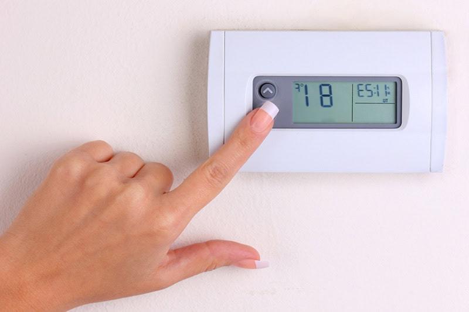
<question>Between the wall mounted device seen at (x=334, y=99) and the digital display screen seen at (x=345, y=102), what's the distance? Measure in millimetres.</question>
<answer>6</answer>
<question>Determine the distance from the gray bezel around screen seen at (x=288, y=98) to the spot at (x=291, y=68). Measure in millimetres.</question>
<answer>17</answer>
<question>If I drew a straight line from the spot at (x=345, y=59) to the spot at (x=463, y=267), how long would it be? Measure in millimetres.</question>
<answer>145</answer>
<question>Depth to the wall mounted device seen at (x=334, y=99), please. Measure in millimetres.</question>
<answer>441</answer>
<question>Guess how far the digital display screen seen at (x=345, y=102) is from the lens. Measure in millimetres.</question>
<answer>441</answer>
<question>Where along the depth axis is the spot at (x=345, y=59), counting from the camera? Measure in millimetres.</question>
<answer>437</answer>
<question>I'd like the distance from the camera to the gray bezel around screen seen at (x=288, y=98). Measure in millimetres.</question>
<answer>440</answer>
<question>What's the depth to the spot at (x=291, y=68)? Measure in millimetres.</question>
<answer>436</answer>
